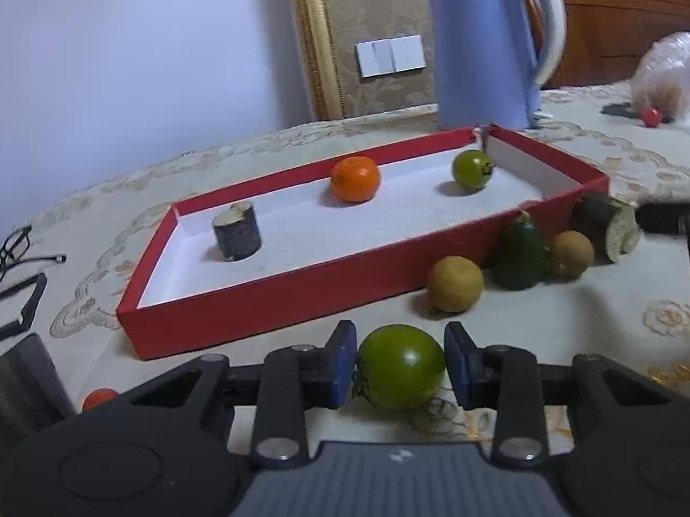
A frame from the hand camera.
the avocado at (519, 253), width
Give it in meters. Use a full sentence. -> From the image, the width of the avocado at (519, 253) is estimated at 0.037 m.
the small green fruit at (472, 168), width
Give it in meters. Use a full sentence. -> From the image, the width of the small green fruit at (472, 168) is estimated at 0.034 m.
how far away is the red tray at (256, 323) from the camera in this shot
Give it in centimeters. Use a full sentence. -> The estimated depth of the red tray at (256, 323) from the camera is 20.7 cm.
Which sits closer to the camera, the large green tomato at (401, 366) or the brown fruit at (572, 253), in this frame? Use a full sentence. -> Of the large green tomato at (401, 366) and the brown fruit at (572, 253), the camera is closer to the large green tomato.
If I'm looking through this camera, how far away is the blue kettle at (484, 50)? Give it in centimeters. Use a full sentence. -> Measured from the camera, the blue kettle at (484, 50) is 48.1 cm away.
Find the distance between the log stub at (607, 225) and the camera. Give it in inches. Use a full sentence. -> The range from the camera to the log stub at (607, 225) is 8.5 in.
